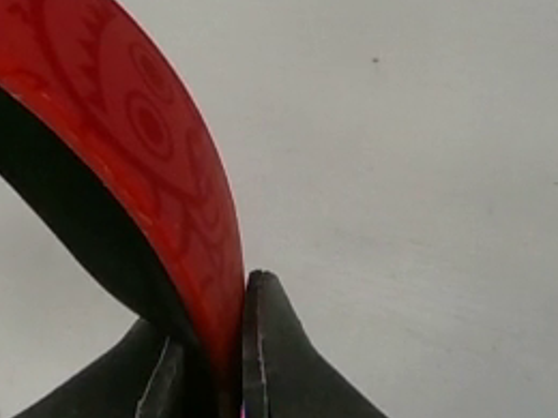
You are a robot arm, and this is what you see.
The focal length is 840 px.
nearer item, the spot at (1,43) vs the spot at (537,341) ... spot at (1,43)
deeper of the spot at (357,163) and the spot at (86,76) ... spot at (357,163)
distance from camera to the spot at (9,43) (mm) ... 92
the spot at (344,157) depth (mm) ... 515
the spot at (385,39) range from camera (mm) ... 516
